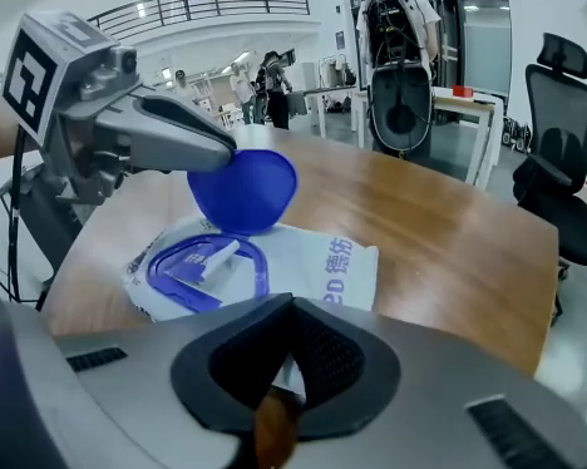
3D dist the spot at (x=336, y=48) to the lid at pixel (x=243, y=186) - 495.0 cm.
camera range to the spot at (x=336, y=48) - 289.2 cm.
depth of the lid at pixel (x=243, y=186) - 15.4 cm.
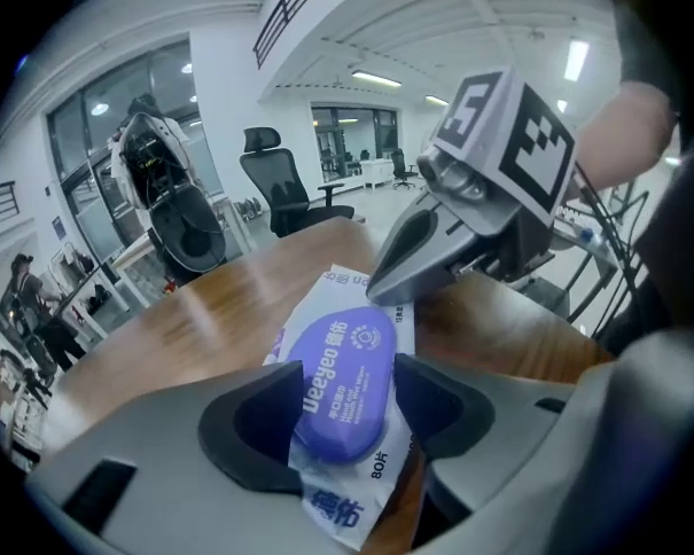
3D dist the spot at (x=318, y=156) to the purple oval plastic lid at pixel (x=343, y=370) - 462.4 cm.
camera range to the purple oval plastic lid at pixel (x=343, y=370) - 9.8 cm.
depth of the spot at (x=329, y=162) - 411.9 cm.
